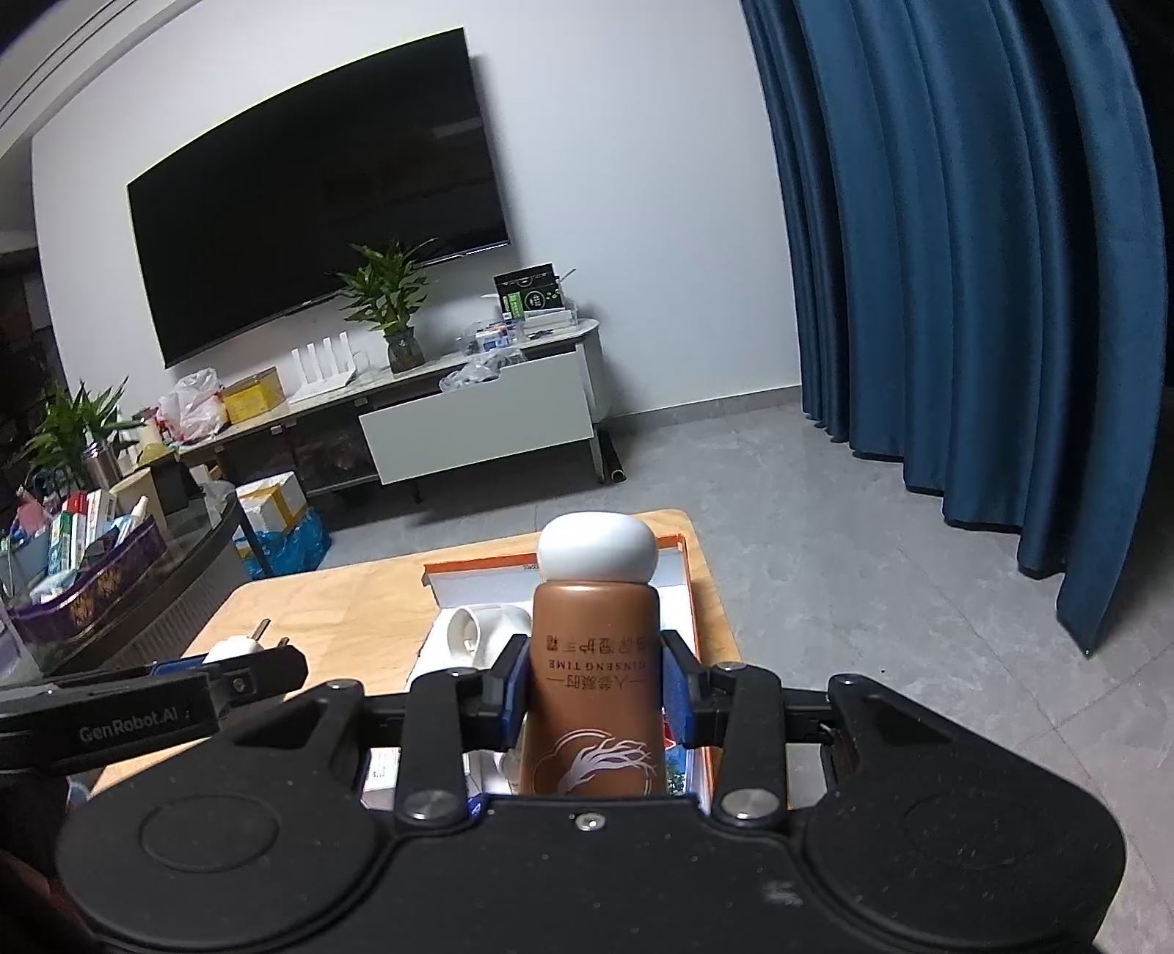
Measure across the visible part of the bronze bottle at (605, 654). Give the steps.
Real size ≈ 2.9 cm
Opposite edges: (530, 654), (660, 654)
Size in the image = 660 − 530 = 130 px
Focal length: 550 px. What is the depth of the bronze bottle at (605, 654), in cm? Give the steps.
Depth = focal length × real size / size in the image = 550 × 2.9 / 130 = 12.3 cm
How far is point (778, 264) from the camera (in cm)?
161.0
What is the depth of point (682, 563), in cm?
42.1
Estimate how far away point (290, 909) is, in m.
0.035
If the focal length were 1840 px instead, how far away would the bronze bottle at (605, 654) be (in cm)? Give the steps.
Depth = focal length × real size / size in the image = 1840 × 2.9 / 130 = 41.0 cm
